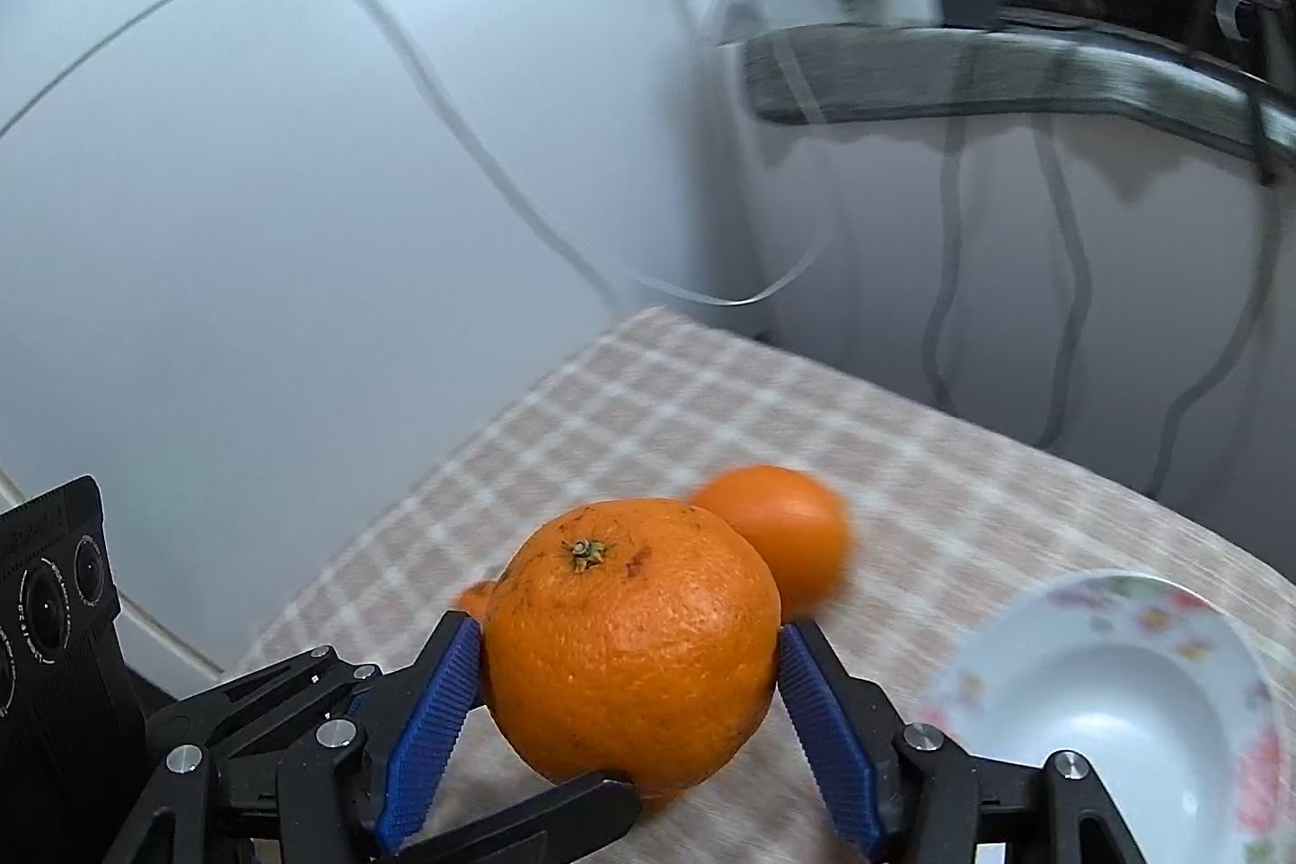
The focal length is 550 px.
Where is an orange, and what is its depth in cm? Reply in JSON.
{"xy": [631, 623], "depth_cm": 10.2}
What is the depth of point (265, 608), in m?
0.34
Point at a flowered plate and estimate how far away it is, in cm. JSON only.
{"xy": [1041, 692], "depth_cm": 15.1}
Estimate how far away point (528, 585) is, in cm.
11.5
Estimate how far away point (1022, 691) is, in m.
0.15
